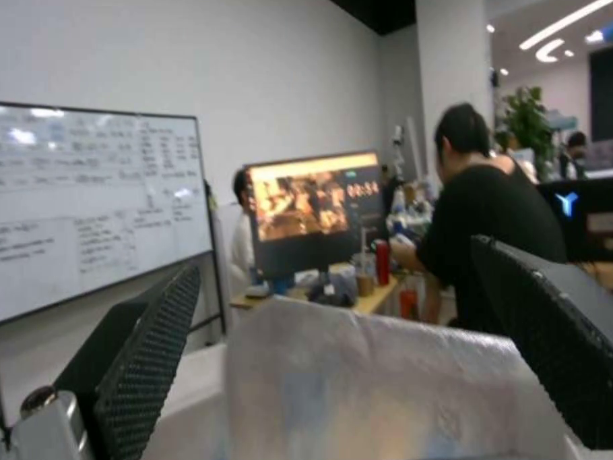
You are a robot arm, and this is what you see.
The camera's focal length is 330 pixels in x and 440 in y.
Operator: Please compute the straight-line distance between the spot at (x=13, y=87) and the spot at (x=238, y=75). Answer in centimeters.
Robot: approx. 189.1 cm
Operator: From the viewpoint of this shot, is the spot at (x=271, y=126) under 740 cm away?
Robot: yes
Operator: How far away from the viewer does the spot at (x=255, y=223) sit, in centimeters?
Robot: approx. 132.7 cm
